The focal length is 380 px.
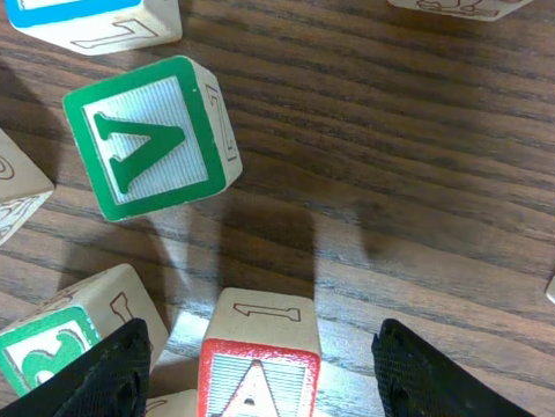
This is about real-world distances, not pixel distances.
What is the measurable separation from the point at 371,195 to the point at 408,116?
0.024m

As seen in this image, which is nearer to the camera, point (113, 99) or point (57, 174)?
point (113, 99)

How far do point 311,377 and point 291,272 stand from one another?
0.117 ft

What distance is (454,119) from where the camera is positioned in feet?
0.351

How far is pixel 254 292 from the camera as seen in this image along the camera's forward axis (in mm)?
115

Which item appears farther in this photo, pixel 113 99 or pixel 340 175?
pixel 340 175

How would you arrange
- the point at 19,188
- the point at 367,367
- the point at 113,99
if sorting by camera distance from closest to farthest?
the point at 113,99 → the point at 19,188 → the point at 367,367

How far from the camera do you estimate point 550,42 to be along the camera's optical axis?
102mm

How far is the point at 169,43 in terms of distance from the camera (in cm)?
10.4

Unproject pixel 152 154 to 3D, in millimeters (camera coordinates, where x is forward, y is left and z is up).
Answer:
(80, 27, 12)

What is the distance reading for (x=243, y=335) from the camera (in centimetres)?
9.1

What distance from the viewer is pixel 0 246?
0.118 meters

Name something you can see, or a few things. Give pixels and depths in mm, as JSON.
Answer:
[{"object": "cube", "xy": [259, 377], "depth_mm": 90}]

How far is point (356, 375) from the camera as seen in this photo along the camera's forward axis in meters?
0.124

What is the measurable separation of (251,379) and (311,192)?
0.175 ft

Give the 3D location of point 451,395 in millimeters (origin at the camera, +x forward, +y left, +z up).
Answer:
(63, -29, -31)

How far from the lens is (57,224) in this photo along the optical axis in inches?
4.56
